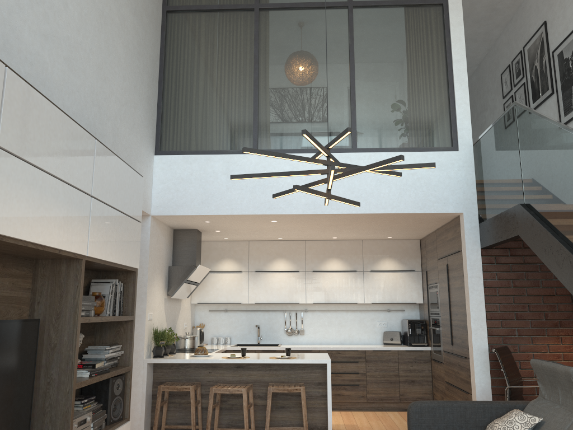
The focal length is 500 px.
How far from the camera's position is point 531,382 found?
5.06 metres

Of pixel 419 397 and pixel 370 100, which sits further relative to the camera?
pixel 419 397

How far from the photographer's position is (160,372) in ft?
17.8

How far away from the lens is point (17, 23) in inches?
118

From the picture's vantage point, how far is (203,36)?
600 cm

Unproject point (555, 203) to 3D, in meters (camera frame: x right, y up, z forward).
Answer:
(2.07, 0.09, 3.81)

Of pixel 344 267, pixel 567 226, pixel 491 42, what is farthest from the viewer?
pixel 491 42

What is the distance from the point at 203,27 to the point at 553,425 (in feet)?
17.5

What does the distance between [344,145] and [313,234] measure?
1685 mm

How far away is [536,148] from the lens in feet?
13.5

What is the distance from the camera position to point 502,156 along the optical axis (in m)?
4.83

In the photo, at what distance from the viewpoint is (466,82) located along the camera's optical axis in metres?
5.70

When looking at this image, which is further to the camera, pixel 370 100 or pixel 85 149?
pixel 370 100

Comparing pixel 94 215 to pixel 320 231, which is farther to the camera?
pixel 320 231

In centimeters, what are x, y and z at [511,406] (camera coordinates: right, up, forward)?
(173, -147, 381)

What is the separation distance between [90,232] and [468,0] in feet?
20.2

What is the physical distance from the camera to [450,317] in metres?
5.92

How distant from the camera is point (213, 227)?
20.9ft

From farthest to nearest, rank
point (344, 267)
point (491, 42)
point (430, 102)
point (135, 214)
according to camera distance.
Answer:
point (491, 42), point (344, 267), point (430, 102), point (135, 214)

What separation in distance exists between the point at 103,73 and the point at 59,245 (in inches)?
81.4

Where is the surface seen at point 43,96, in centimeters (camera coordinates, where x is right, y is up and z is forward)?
(-129, 63, 263)

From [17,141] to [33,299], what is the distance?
1.15m

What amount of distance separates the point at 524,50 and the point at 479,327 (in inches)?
160
